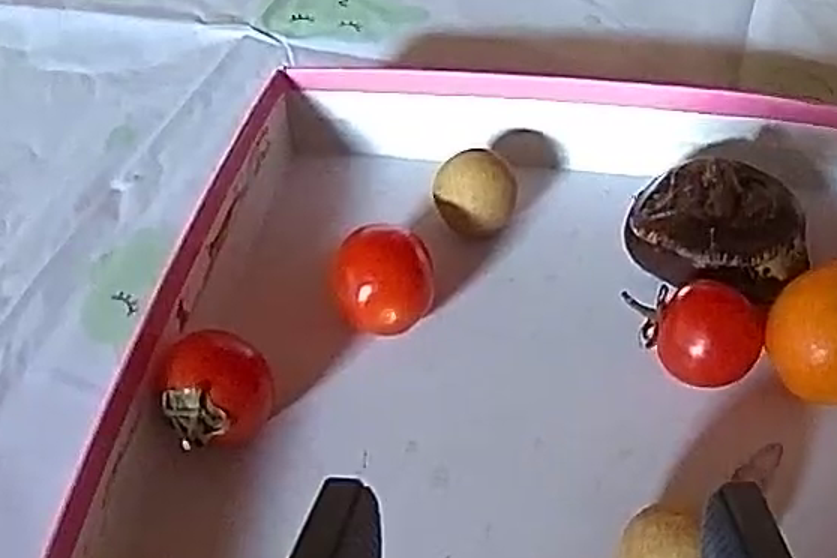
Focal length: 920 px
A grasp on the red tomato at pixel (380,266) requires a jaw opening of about 2.5 centimeters.
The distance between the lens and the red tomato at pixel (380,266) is 22.5 centimeters.
